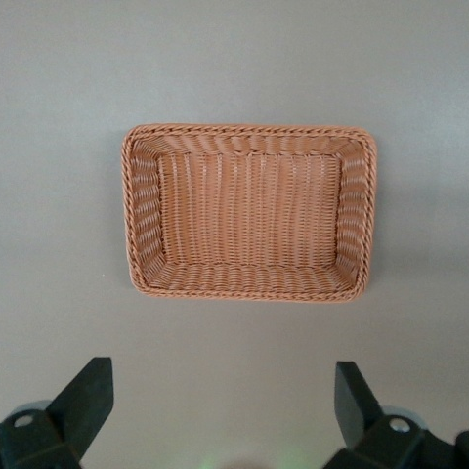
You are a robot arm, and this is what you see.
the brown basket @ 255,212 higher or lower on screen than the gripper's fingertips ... higher
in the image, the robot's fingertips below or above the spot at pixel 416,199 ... below
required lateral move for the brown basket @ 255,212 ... right
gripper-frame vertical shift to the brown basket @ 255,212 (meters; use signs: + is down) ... -0.065
